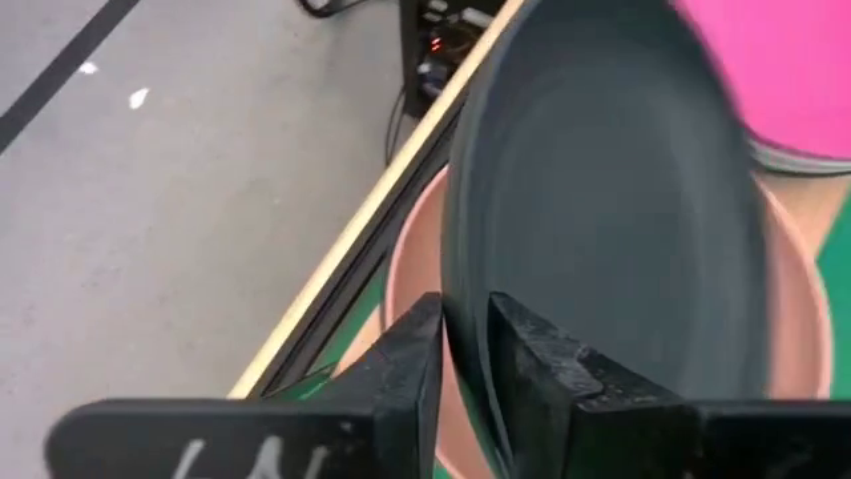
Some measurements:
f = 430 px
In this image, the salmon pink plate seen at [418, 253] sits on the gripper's left.
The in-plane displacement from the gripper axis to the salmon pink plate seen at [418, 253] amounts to 2 centimeters left and 3 centimeters down.
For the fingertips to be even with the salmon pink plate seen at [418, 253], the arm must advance 12 centimeters.
